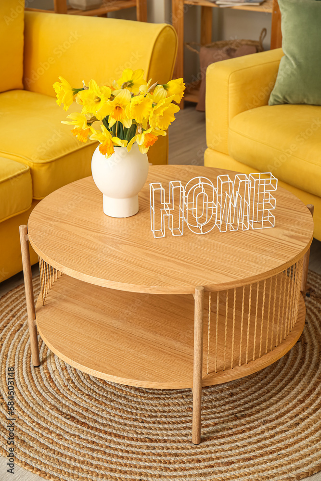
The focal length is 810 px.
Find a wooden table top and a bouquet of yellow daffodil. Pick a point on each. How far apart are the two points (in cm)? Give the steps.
Wooden table top: at (168, 256), depth ≈ 217.2 cm
Bouquet of yellow daffodil: at (121, 110), depth ≈ 216.3 cm
Offset in the image plane ≈ 41.0 cm
Depth offset = 217.2 − 216.3 = 0.9 cm
Total distance = √(offset in the image plane² + depth offset²) = √(41.0² + 0.9²) = 41.0 cm
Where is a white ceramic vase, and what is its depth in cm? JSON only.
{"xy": [120, 180], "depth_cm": 228.2}
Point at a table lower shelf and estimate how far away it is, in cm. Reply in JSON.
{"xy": [147, 335], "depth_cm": 232.1}
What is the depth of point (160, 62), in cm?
318.5
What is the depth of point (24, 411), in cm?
234.1
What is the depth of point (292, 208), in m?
2.414
